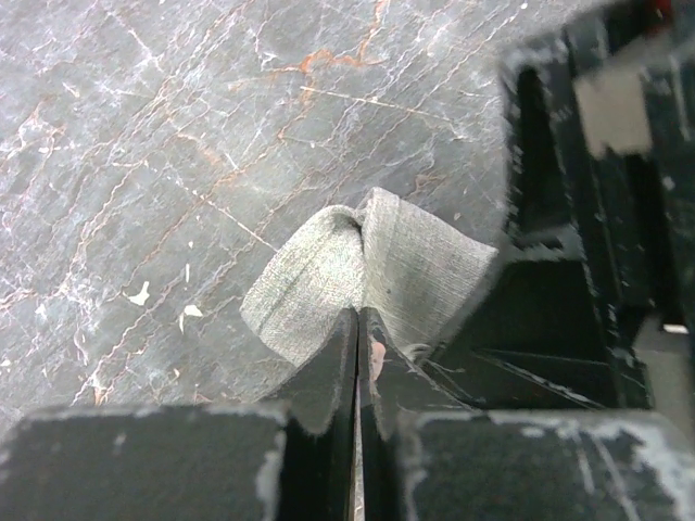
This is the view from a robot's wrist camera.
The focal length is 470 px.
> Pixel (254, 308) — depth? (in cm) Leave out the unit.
16.1
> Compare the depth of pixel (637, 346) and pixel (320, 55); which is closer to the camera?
pixel (637, 346)
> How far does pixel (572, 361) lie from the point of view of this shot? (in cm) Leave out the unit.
11.0
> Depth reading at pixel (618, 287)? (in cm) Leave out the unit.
7.8
